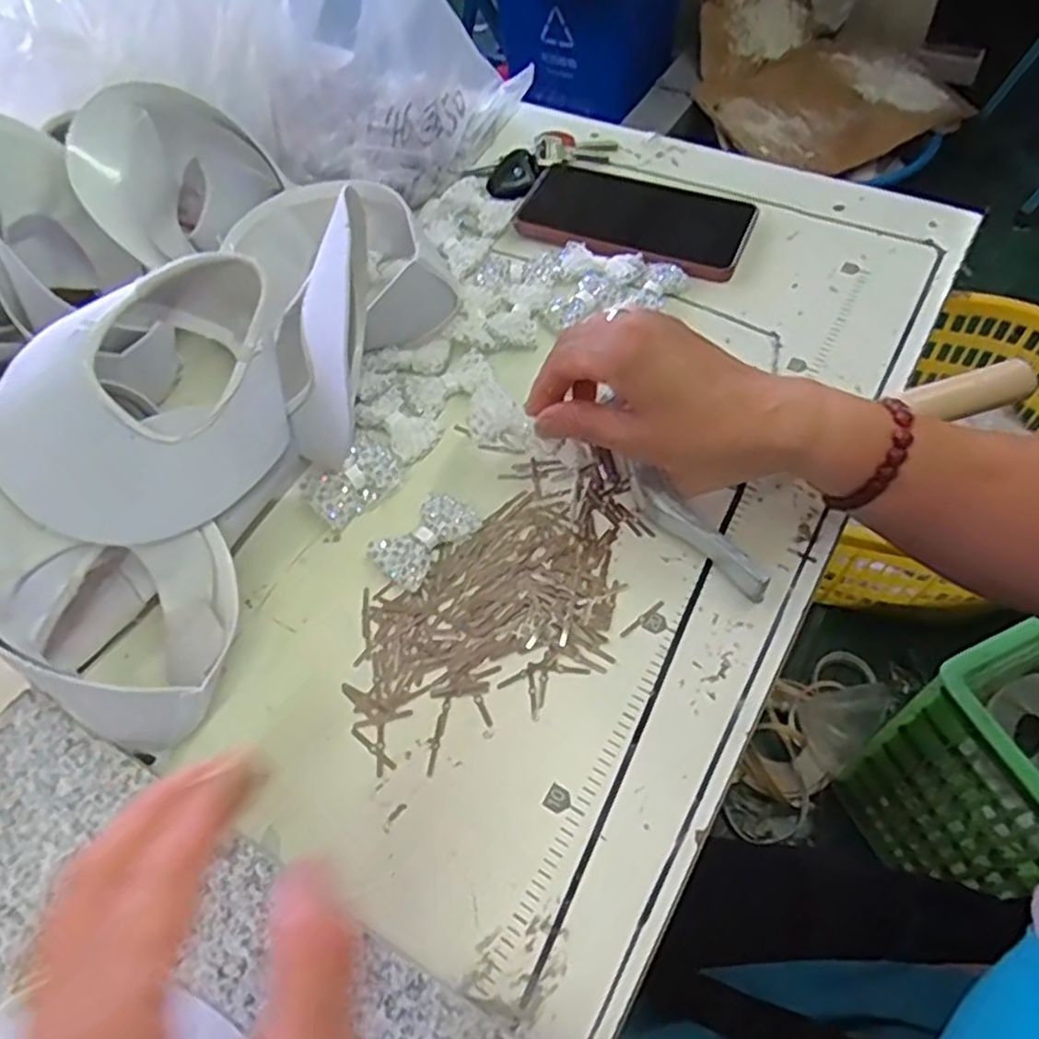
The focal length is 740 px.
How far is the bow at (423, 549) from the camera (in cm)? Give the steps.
Opposite edges: (385, 577), (462, 501)
Real size across the view ≈ 5.9 cm
Size in the image = sqrt((462 - 385)^2 + (577 - 501)^2) = 108 px
Depth = focal length * real size / size in the image = 740 * 5.9 / 108 = 40.4 cm
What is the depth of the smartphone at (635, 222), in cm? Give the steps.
Opposite edges: (526, 196), (743, 247)
Real size across the view ≈ 15.9 cm
Size in the image = sqrt((743 - 526)^2 + (247 - 196)^2) = 223 px
Depth = focal length * real size / size in the image = 740 * 15.9 / 223 = 52.8 cm
